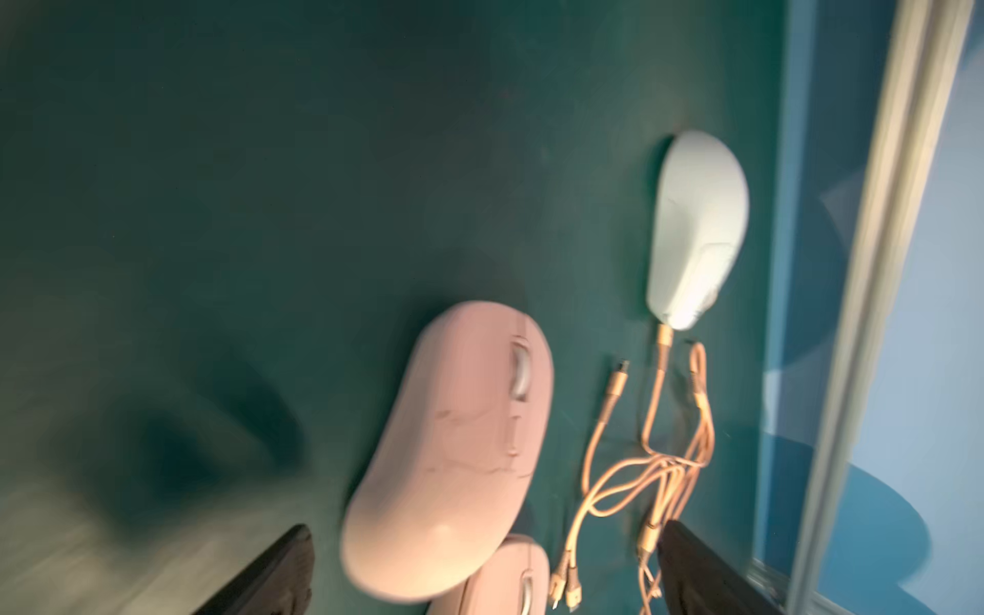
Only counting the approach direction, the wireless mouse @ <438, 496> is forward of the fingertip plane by 8 millimetres.
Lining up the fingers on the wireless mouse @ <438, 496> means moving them 14 millimetres left and 2 millimetres up.
